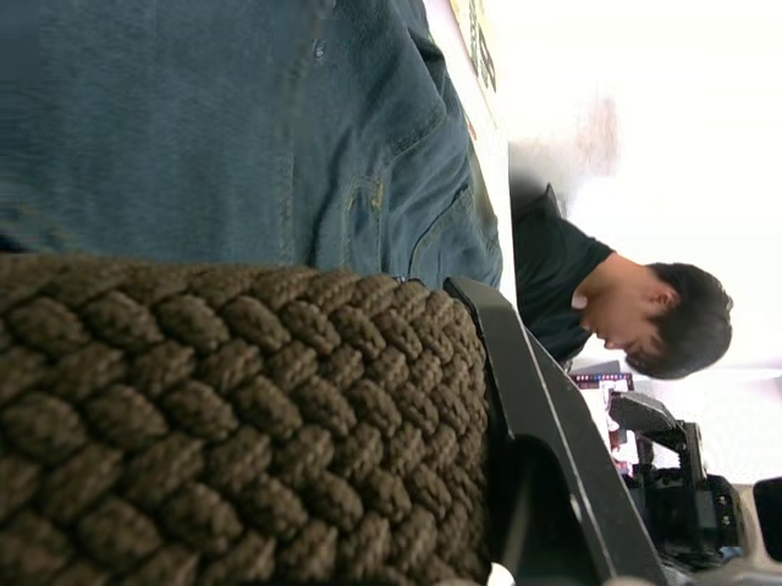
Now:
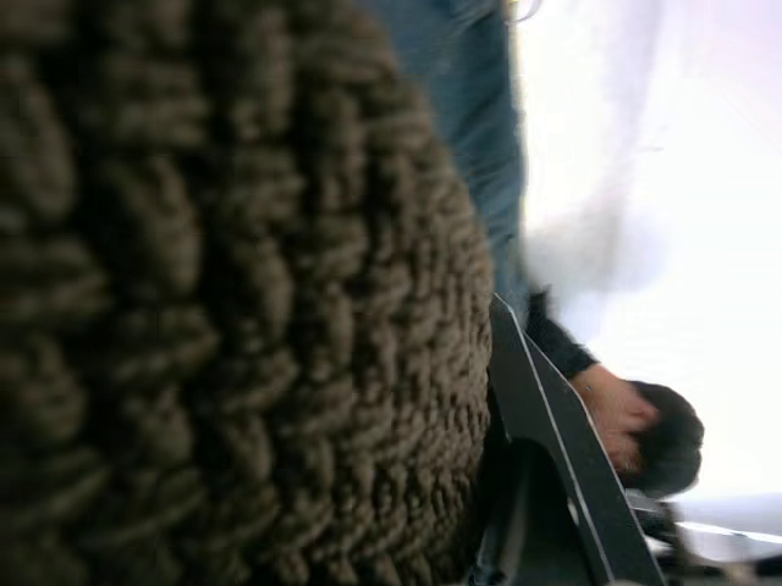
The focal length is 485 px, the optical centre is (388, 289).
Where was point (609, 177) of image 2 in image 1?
[592, 59]
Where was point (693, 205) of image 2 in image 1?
[692, 69]
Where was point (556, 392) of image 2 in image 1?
on the gripper
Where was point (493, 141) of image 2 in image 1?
[409, 107]
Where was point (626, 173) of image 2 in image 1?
[610, 51]
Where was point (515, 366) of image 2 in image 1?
on the gripper
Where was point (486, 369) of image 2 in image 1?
on the gripper
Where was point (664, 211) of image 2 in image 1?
[660, 83]
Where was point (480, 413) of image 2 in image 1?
on the gripper
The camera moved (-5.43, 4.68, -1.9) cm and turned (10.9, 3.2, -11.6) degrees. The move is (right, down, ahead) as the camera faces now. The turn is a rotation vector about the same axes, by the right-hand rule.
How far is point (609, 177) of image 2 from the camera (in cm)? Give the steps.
Match in image 1: (592, 59)
Lens distortion: small
Corrected for the turn = (592, 59) rotated by (-10.9, -3.2, 11.6) degrees = (580, 205)
Parallax in x = 580 − 609 = -29 px
Pixels from centre = 580 − 388 = 192 px
Depth = (focal length × move right − pixels from centre × move ahead) ÷ parallax = (485 × (-5.43) − 192 × (-1.9)) ÷ (-29) = (-2633.55 − (-364.8)) ÷ (-29) = -2268.75 ÷ (-29) = 78.2 cm
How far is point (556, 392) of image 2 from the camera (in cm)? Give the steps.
Match in image 1: it moves with the camera, so can't triangulate
Depth by eye ≈ 6.6 cm
